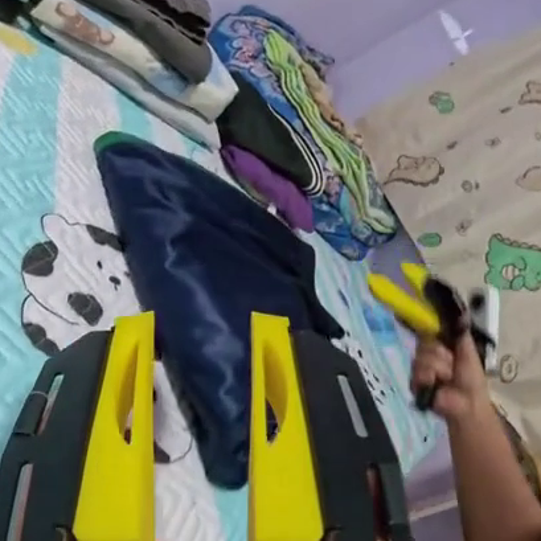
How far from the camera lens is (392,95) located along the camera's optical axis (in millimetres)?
1721

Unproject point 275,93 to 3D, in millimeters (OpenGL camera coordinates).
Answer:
(35, 652, -1307)

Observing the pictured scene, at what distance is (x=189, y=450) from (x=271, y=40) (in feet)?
5.439

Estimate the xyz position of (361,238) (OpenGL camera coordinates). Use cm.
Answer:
(37.0, 13.1, -150.1)

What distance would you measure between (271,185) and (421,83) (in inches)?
50.56

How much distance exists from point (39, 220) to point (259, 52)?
56.44 inches

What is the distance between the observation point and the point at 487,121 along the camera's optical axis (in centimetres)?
144.3

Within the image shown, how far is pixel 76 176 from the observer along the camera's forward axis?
0.340 metres

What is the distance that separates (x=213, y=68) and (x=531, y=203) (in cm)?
129.3

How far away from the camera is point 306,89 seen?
55.42 inches

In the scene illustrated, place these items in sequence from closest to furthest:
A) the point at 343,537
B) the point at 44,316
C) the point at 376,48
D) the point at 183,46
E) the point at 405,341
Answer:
the point at 343,537 < the point at 44,316 < the point at 183,46 < the point at 405,341 < the point at 376,48

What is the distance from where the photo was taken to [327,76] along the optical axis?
1.913 metres

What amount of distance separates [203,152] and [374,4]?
1.702 meters

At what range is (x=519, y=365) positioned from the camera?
3.921 ft

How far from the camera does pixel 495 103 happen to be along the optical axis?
1.443 metres

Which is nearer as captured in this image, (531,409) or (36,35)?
(36,35)

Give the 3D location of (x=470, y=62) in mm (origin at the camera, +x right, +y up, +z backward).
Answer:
(989, 1007, -1545)

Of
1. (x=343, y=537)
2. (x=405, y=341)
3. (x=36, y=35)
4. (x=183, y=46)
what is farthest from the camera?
(x=405, y=341)

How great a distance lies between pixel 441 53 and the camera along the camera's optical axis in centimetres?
168.3

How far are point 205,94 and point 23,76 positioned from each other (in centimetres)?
34.4

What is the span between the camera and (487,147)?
1415 millimetres

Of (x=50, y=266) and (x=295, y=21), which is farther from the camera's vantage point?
(x=295, y=21)
